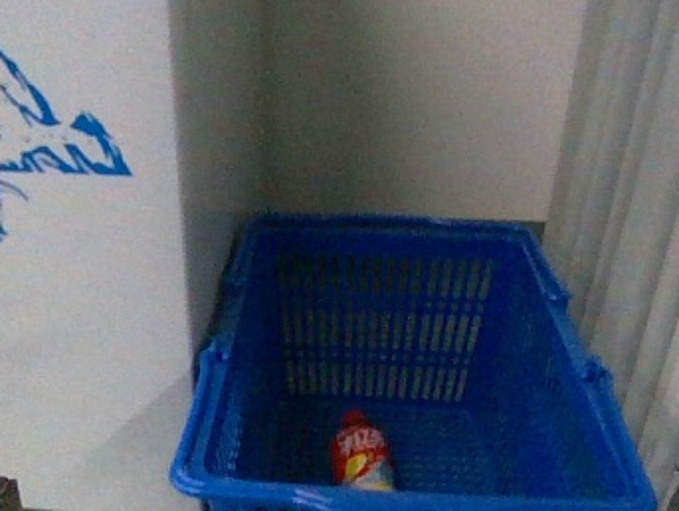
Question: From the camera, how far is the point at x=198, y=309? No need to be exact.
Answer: About 67 cm.

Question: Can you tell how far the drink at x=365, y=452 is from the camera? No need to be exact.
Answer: About 82 cm.

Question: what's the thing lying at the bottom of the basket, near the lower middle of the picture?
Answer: it looks like a small bottle with a red cap and a red and yellow label.

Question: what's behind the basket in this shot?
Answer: there's a plain pale wall or panel behind it.

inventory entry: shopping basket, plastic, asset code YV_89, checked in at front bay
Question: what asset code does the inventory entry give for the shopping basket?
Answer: the asset code listed is YV_89.

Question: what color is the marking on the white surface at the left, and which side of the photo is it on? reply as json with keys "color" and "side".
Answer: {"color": "blue", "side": "left"}

